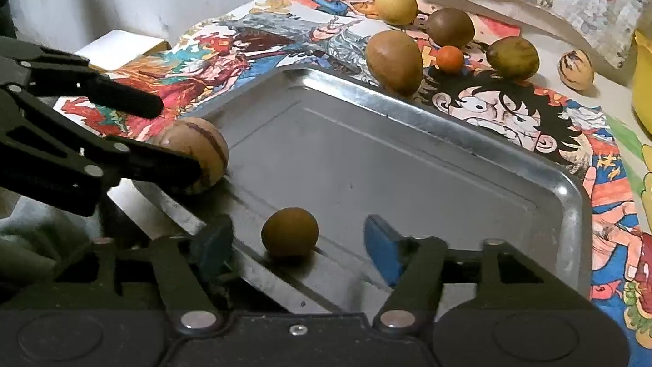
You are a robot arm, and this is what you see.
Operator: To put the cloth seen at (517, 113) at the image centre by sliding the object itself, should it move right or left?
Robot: left
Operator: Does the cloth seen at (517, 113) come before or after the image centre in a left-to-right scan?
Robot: after
